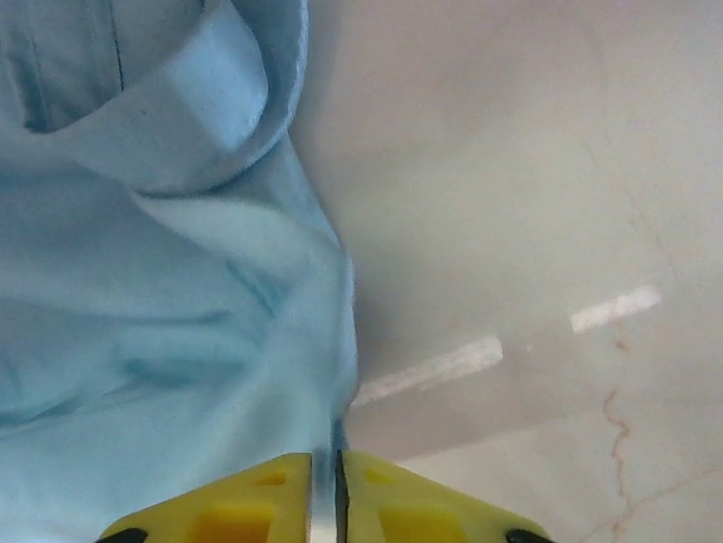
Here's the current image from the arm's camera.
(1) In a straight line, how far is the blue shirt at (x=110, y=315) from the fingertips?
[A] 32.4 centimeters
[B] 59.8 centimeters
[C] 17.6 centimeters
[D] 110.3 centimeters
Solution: C
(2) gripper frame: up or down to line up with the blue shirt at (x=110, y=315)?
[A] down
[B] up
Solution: A
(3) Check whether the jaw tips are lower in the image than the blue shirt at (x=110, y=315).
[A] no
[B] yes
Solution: B
